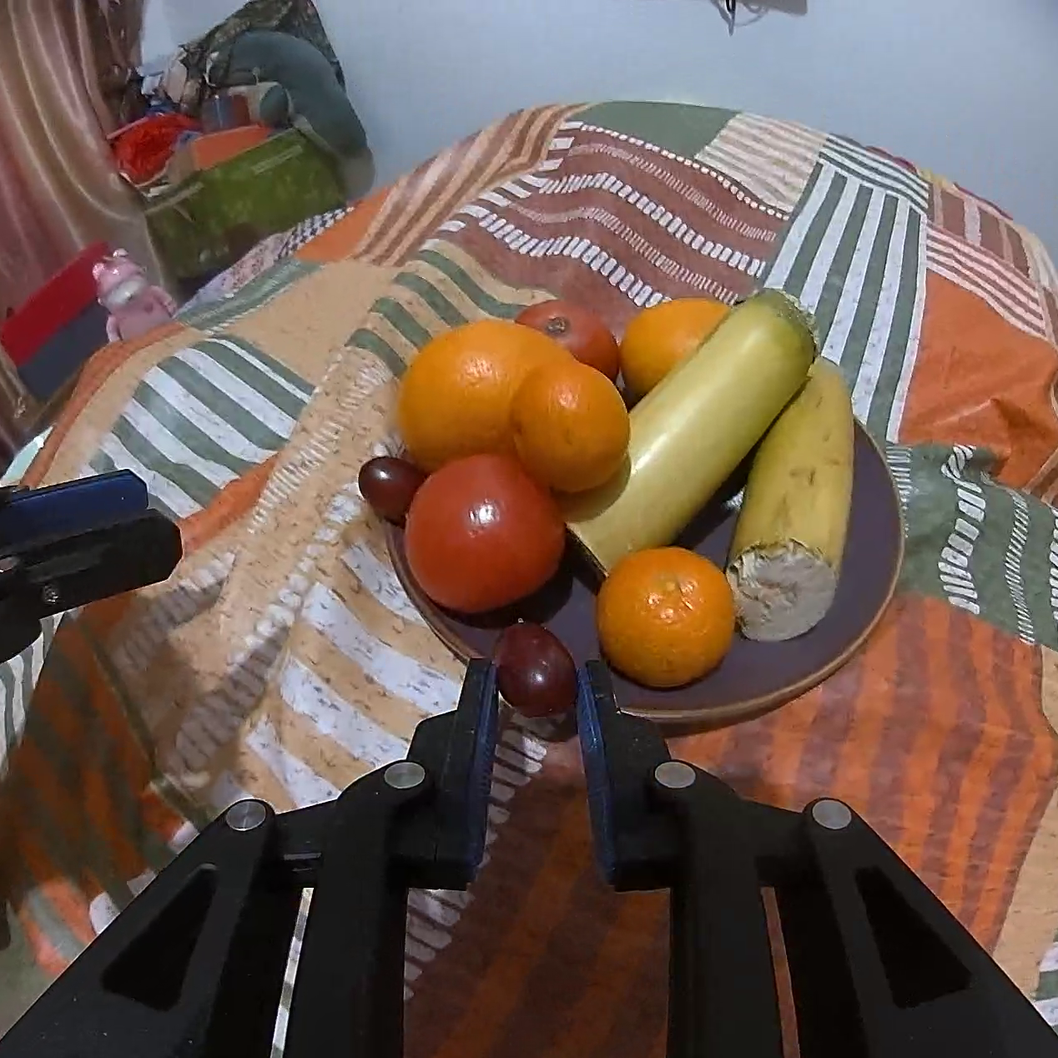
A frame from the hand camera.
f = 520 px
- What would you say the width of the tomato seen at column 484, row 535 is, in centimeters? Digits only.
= 4.5
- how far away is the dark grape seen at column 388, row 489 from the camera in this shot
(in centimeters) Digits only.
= 16.6
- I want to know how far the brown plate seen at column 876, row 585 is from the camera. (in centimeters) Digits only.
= 13.4
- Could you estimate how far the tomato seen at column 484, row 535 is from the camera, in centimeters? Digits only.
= 13.2
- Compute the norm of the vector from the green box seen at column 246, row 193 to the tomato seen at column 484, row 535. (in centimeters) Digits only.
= 138.6
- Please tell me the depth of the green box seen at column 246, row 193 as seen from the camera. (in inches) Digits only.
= 36.1
